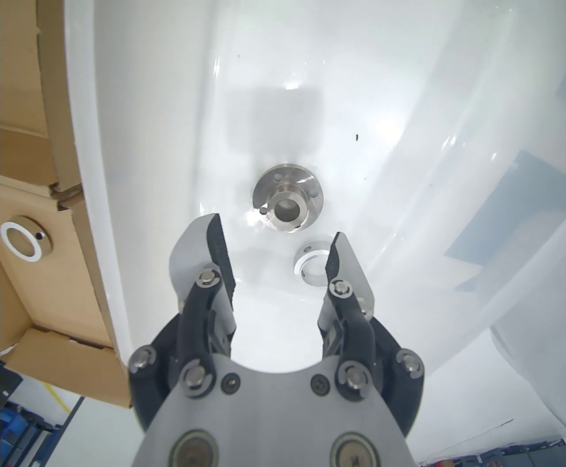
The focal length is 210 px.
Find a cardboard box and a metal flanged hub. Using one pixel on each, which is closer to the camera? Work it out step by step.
Cardboard box: pixel (55, 313), depth ≈ 28.2 cm
Metal flanged hub: pixel (288, 193), depth ≈ 14.7 cm
Comparison: 14.7 < 28.2
Closer to the camera: metal flanged hub
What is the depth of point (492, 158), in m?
0.149
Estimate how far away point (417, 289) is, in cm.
22.2
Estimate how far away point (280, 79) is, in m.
0.132
